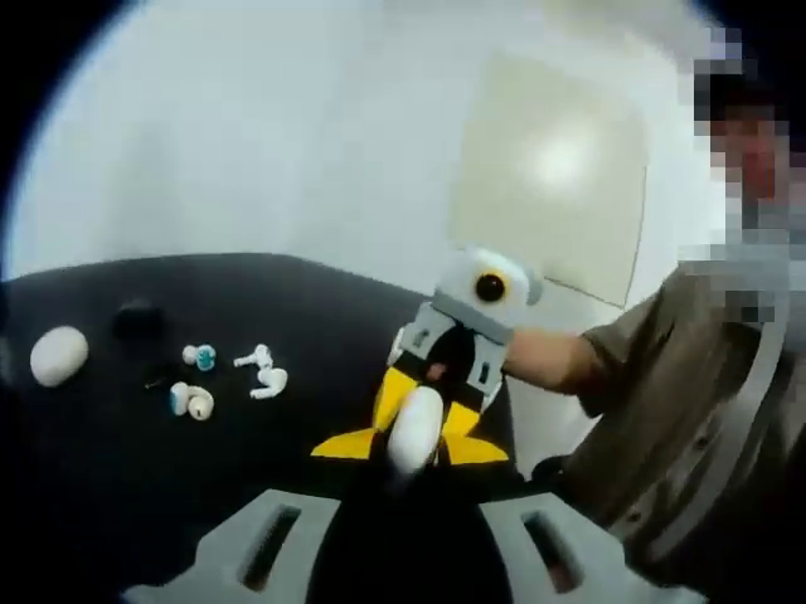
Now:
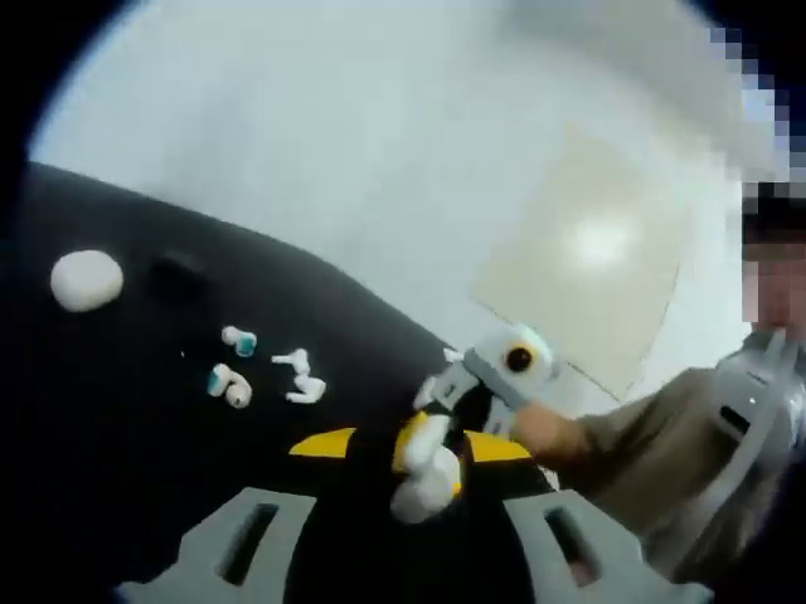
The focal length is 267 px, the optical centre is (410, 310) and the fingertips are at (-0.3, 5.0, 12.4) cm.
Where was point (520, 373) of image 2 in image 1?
[496, 301]
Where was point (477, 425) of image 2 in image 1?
[463, 371]
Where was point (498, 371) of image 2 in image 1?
[472, 306]
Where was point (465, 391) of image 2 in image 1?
[440, 336]
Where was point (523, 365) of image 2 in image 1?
[497, 293]
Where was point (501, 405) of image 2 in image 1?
[486, 342]
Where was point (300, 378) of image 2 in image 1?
[262, 373]
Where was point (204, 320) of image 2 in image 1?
[164, 349]
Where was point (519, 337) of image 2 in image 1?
[482, 264]
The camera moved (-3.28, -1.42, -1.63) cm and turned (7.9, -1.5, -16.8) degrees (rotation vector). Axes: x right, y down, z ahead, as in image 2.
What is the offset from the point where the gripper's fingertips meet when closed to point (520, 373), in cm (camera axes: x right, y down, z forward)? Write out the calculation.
In image 1: (496, 301)
Lens distortion: too large to triangulate
Depth by eye ≈ 21.5 cm
Right of the camera ≈ 9.6 cm
Down from the camera ≈ 5.4 cm
From the fingertips = (right, down, depth) − fingertips = (9.6, 5.4, 21.5) − (-0.3, 5.0, 12.4) = (9.9, 0.4, 9.1) cm
Would closing now pinch that exact spot? no
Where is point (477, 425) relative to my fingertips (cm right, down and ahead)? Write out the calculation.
In image 1: (463, 371)
Lens distortion: too large to triangulate
Depth by eye ≈ 20.6 cm
Right of the camera ≈ 5.7 cm
Down from the camera ≈ 9.7 cm
From the fingertips = (right, down, depth) − fingertips = (5.7, 9.7, 20.6) − (-0.3, 5.0, 12.4) = (6.0, 4.7, 8.2) cm
Would closing now pinch that exact spot? no
